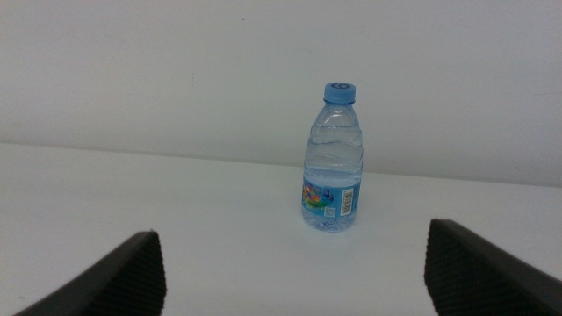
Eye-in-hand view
Input: Can you confirm whether the bottle is wider than 13cm?
Output: No
Input: To put the bottle at the blue cap at pixel [338, 91], which way in the frame must it move? Answer with up or down.
Output: up
